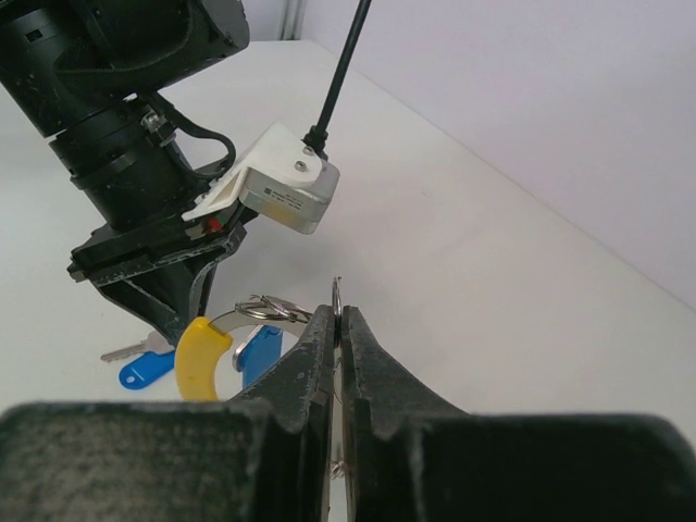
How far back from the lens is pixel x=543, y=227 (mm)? 626 millimeters.
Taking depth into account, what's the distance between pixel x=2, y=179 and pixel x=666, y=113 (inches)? 27.5 inches.
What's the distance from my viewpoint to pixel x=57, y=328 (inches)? 13.0 inches.
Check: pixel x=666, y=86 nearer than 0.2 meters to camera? No.
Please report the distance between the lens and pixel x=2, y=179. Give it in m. 0.416 meters.
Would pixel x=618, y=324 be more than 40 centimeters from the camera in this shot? Yes.
